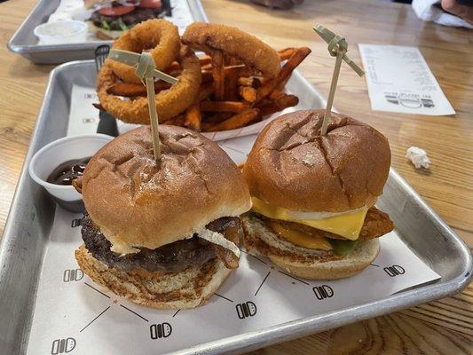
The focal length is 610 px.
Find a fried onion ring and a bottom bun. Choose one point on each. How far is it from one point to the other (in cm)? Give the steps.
Fried onion ring: pixel (162, 98), depth ≈ 52.2 cm
Bottom bun: pixel (157, 283), depth ≈ 40.1 cm
Difference in the image plane ≈ 13.7 cm
Depth difference = 52.2 - 40.1 = 12.1 cm
Total distance = sqrt(difference in the image plane^2 + depth difference^2) = sqrt(13.7^2 + 12.1^2) = 18.3 cm
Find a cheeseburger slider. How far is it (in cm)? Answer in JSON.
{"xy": [161, 217], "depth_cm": 37.1}
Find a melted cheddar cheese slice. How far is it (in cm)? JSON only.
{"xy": [319, 220], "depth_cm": 41.1}
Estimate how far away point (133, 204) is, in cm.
37.4
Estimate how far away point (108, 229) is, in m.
0.378
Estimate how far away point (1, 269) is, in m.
0.396
